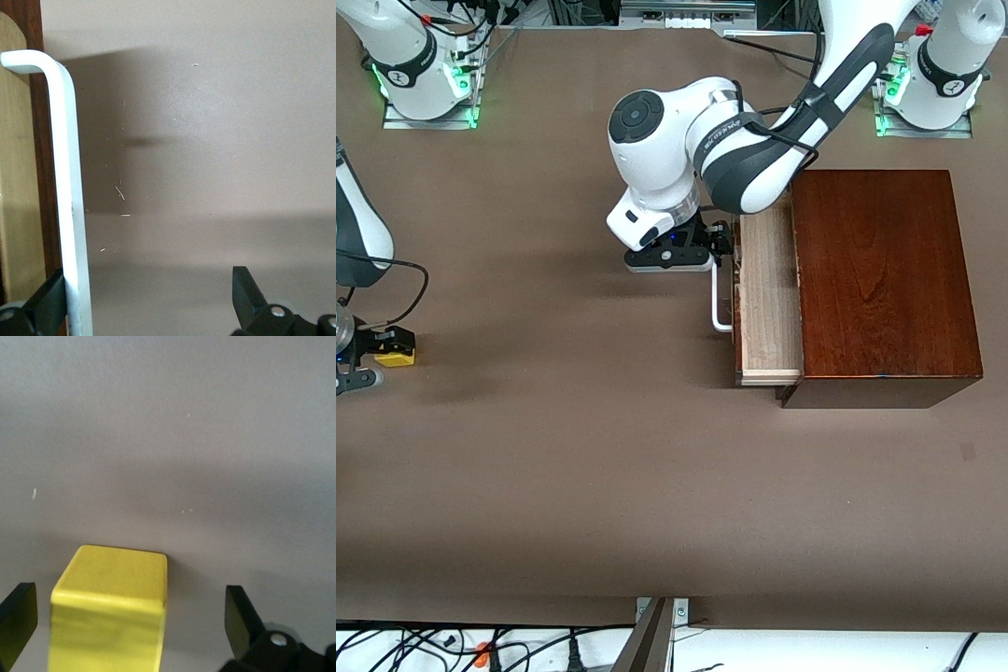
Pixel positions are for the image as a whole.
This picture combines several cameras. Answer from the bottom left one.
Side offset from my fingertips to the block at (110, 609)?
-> 8 mm to the left
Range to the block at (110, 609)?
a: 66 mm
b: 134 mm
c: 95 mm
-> b
